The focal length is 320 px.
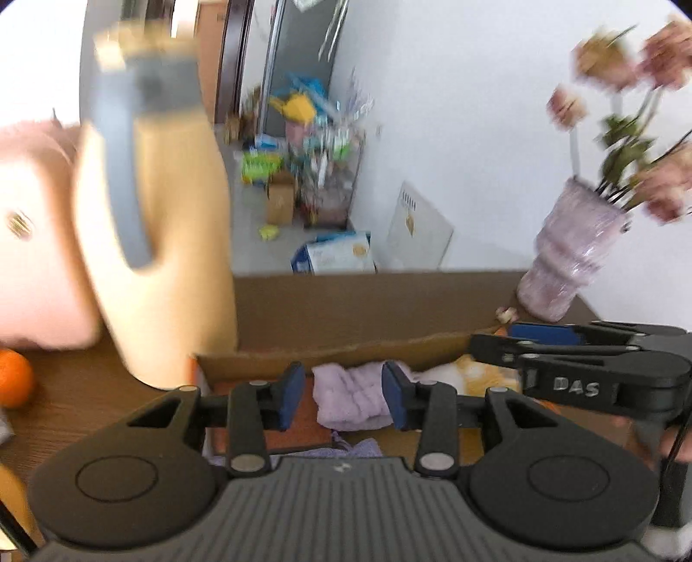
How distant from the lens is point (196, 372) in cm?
23.5

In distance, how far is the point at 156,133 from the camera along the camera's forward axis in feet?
0.51

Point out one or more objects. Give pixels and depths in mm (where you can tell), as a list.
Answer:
- rust-coloured cloth (299, 428)
- lilac fluffy towel (348, 396): 261 mm
- grey handle (129, 194): 132 mm
- orange-edged cardboard box (346, 348): 291 mm
- pink case (35, 241)
- orange (15, 378)

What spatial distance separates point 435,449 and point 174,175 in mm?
202

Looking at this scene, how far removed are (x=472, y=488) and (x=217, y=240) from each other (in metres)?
0.24

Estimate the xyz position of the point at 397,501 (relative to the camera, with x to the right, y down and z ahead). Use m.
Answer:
(0.009, 0.038, 0.048)

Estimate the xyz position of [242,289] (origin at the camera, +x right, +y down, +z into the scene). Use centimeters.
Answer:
(-13.6, -0.1, 41.7)

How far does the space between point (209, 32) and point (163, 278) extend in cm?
468.1

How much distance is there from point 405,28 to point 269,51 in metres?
1.37

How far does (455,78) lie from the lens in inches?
38.69

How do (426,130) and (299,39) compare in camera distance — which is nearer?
(426,130)

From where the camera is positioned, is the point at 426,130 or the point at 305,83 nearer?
the point at 426,130

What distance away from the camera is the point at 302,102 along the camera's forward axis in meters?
2.05

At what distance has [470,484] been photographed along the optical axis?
51 millimetres

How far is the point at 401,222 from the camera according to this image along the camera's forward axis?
1423 mm

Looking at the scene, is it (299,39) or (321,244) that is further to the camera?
(299,39)

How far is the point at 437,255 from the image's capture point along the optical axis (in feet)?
3.88

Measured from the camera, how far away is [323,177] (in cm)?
186.5
